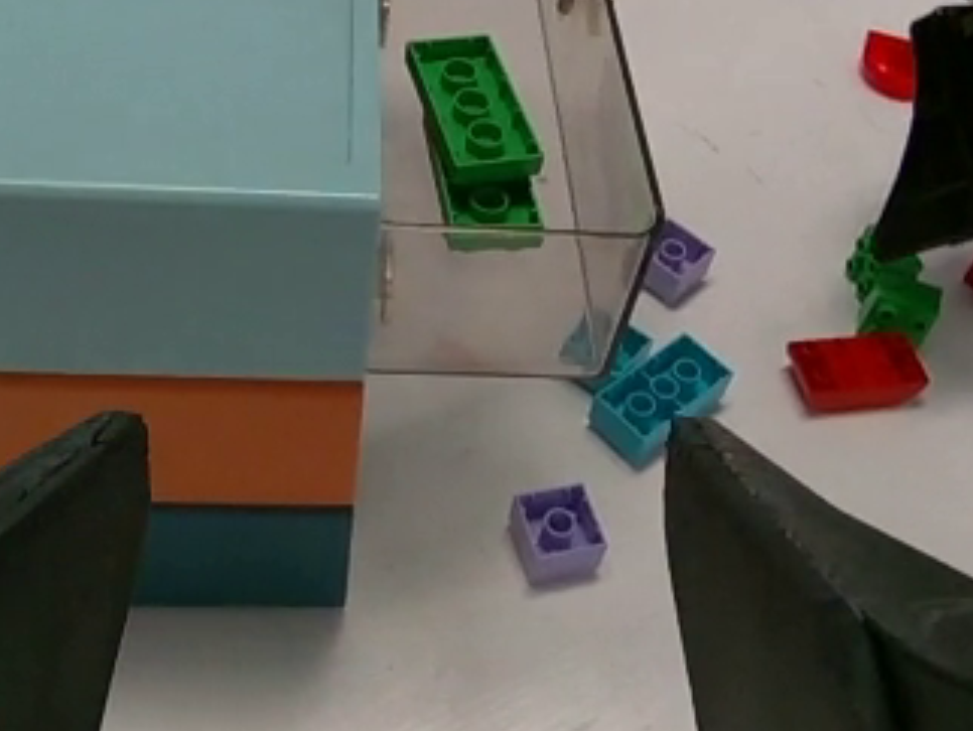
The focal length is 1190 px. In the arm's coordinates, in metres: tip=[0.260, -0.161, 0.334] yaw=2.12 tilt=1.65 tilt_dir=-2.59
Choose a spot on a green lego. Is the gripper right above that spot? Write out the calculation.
Green lego: pixel (488, 146)
Going straight down, the gripper lands: below the picture
Offset right in the picture ≈ 0.034 m
Offset up in the picture ≈ 0.224 m
Picture right, in the arm's axes = (cos(yaw), sin(yaw)) = (cos(2.12), sin(2.12)) = (-0.522, 0.853)
Picture up, in the arm's axes = (-sin(yaw), cos(yaw)) = (-0.853, -0.522)
Move = offset right · picture right + offset up · picture up = 0.034 · (-0.522, 0.853) + 0.224 · (-0.853, -0.522) = (-0.209, -0.088) m
New position = tip + move = (0.260, -0.161) + (-0.209, -0.088) = (0.051, -0.249) m
Distance to move = √((-0.209)² + (-0.088)²) = 0.227 m
Lined up (within 0.02 m)? 0.227 ≥ 0.02, so no
